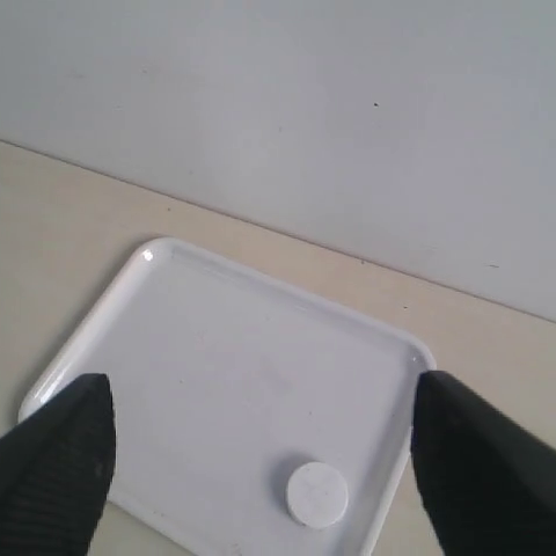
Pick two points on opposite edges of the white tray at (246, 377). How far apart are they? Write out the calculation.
Real size: about 26.3 cm
Edge pixels: (63, 346), (396, 482)
Size in pixels = sqrt((396 - 63)^2 + (482 - 346)^2) = 360 px
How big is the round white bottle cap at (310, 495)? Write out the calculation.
Real size: about 3.9 cm
Edge pixels: (286, 495), (348, 495)
Size in pixels = 348 - 286 = 62 px
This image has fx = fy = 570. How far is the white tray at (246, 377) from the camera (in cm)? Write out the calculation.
Distance = focal length * real size / size in pixels = 570 * 26.3 / 360 = 41.6 cm
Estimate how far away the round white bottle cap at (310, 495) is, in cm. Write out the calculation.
Distance = focal length * real size / size in pixels = 570 * 3.9 / 62 = 35.9 cm
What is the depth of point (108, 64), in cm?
41.7
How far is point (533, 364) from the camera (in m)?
0.406
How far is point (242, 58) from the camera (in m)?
0.350
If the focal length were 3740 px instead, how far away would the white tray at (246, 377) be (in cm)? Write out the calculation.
Distance = focal length * real size / size in pixels = 3740 * 26.3 / 360 = 273.2 cm
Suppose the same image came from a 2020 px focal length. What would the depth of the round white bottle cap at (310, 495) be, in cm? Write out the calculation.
Distance = focal length * real size / size in pixels = 2020 * 3.9 / 62 = 127.1 cm
